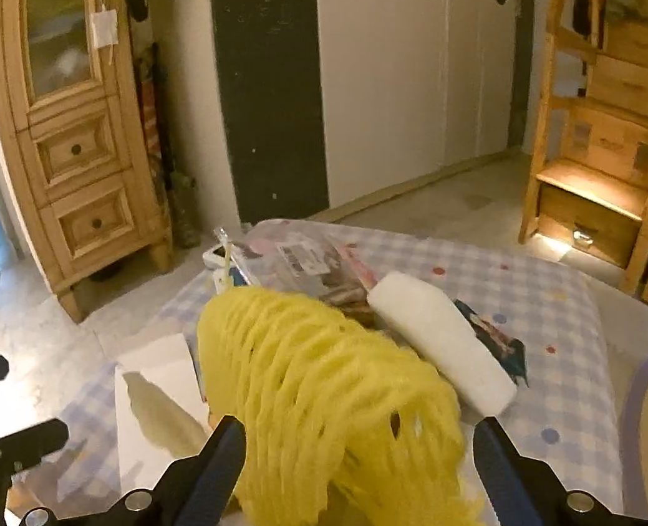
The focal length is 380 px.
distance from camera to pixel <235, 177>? About 1.19 m from the camera.
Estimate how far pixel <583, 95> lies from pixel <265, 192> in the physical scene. Just about 1.62 m.
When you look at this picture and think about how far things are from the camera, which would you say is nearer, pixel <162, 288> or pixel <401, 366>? I'd say pixel <401, 366>.
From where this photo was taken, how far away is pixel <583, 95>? Roughly 1.50 m.
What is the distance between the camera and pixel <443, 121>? Close to 1.77 m.
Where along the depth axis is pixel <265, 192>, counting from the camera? About 1.29 m.
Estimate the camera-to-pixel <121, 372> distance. It's 0.32 m away.
